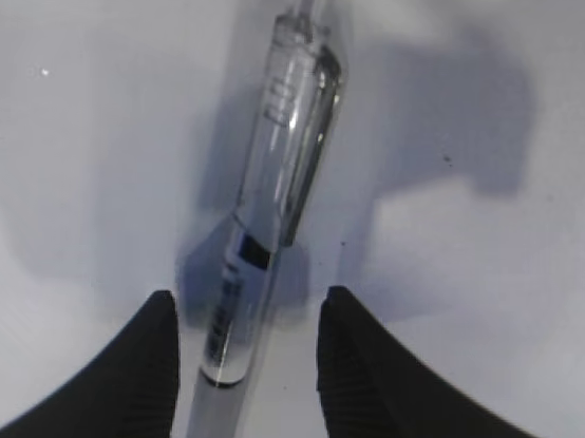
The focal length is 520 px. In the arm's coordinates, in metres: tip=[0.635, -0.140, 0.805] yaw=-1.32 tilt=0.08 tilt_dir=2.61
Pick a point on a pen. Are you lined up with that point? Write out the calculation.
Pen: at (302, 83)
Spot straight below the gripper: (243, 303)
Gap right in the image ≈ 0.011 m
Gap up in the image ≈ 0.051 m
Image right, in the arm's axes = (cos(yaw), sin(yaw)) = (cos(-1.32), sin(-1.32)) = (0.248, -0.969)
Image up, in the arm's axes = (-sin(yaw), cos(yaw)) = (0.969, 0.248)
Move = gap right × image right + gap up × image up = 0.011 × (0.248, -0.969) + 0.051 × (0.969, 0.248) = (0.052, 0.002) m
New position = tip + move = (0.635, -0.140) + (0.052, 0.002) = (0.687, -0.138) m
Distance to move = √(0.052² + 0.002²) = 0.052 m
Lined up (within 0.02 m)? 0.052 ≥ 0.02, so no
